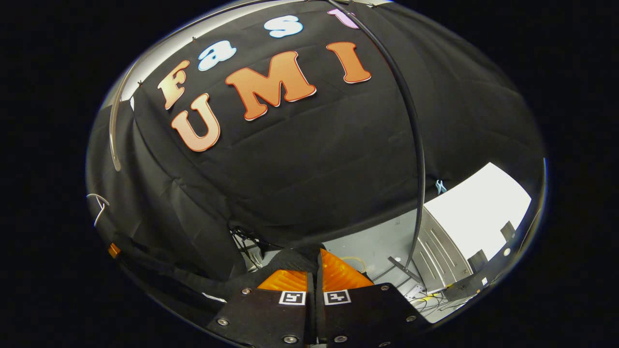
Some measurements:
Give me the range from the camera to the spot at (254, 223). 39.9 in
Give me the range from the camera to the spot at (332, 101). 27.0 in
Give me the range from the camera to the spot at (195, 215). 28.7 in
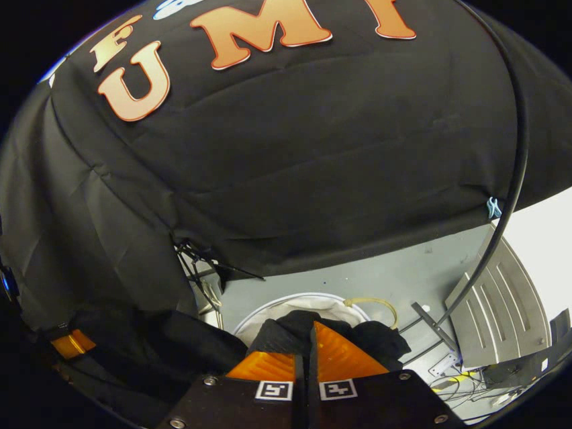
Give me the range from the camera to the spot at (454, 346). 19.7 in
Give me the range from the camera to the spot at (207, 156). 27.4 in
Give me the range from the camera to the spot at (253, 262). 42.3 in
